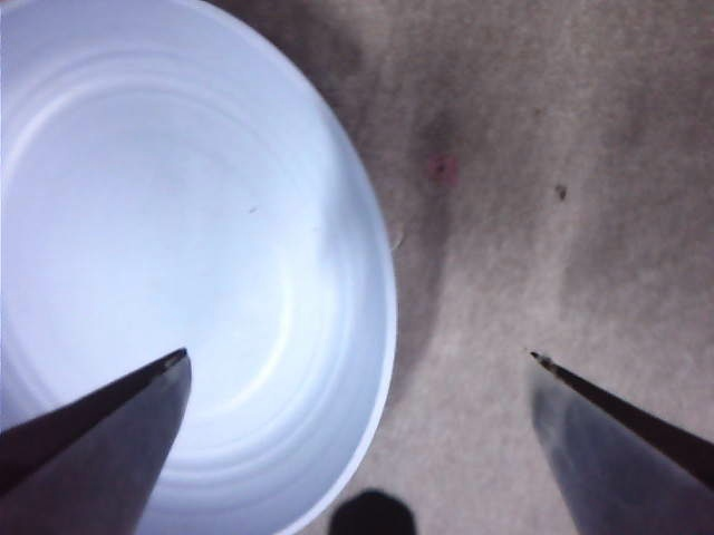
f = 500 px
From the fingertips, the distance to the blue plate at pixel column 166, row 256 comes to ten centimetres.
